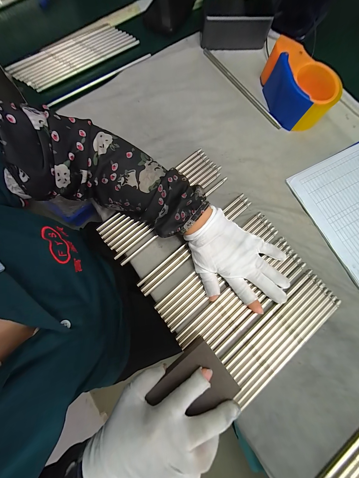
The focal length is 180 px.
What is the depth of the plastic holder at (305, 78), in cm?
31.1
